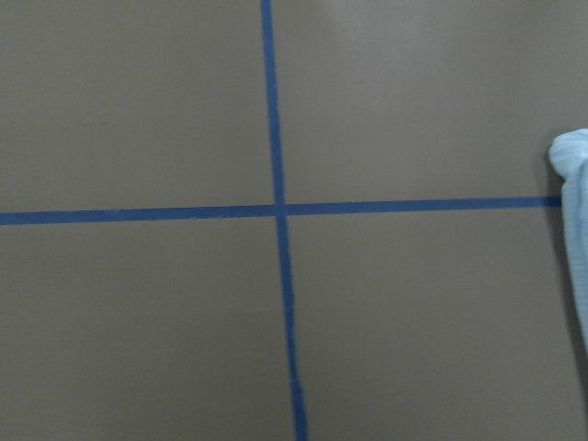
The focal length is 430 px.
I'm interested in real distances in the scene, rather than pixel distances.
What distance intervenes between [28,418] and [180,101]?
26.9cm

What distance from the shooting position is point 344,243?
1.166ft

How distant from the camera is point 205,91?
0.373m

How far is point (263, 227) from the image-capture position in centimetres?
35.1

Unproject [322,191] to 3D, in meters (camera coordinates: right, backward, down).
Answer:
(0.024, -0.364, -0.027)

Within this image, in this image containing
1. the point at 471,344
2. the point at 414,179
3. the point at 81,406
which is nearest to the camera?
the point at 81,406

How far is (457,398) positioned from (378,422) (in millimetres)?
66

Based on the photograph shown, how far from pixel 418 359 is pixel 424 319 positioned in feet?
0.106

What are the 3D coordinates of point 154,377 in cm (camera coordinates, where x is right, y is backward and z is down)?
(-10.4, -31.7, 11.4)

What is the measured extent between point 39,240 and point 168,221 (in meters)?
0.097

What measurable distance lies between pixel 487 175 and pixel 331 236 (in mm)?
156

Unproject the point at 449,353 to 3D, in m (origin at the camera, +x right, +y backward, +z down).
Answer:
(0.125, -0.345, 0.105)

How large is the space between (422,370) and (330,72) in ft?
0.884

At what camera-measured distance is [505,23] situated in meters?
0.428

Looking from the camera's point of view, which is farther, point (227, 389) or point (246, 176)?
point (246, 176)

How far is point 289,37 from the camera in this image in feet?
1.296

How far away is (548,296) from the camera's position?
1.199 feet

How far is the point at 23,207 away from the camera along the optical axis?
33.3 centimetres

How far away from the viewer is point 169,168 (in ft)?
1.155

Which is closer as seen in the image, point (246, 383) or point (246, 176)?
point (246, 383)

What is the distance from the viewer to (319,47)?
396 millimetres

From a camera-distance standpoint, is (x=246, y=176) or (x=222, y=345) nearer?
(x=222, y=345)

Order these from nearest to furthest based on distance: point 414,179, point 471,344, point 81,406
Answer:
point 81,406 → point 471,344 → point 414,179
